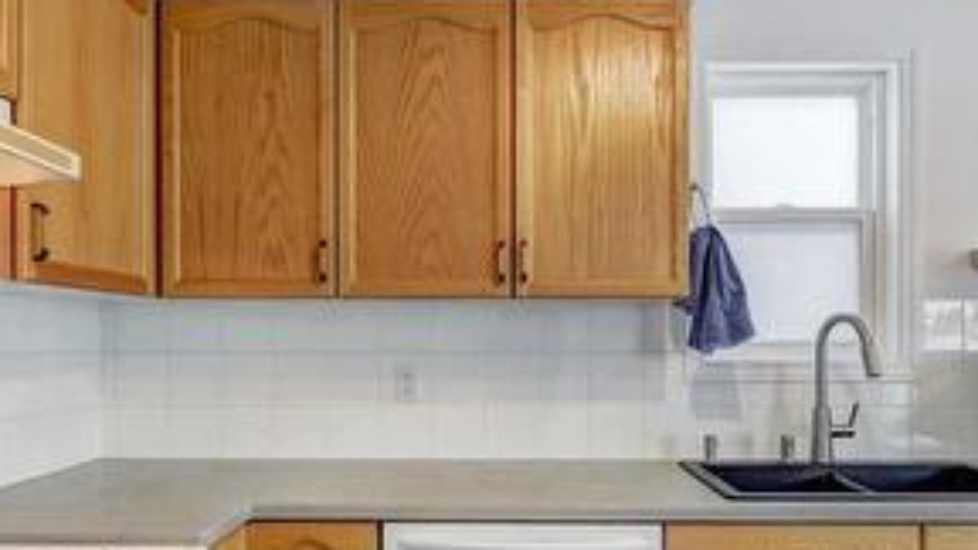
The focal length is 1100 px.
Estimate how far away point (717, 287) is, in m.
2.746
